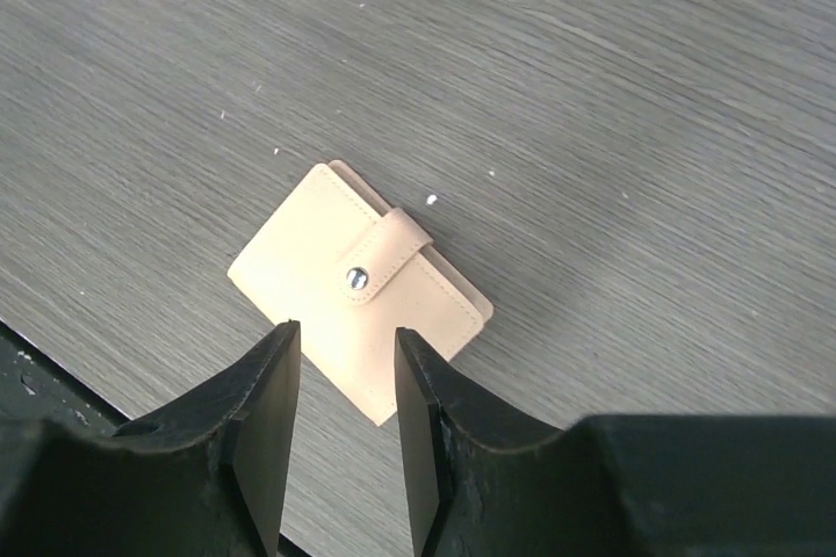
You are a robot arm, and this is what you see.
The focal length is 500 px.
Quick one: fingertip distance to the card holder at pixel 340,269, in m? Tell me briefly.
The distance from the fingertips to the card holder at pixel 340,269 is 0.081 m.

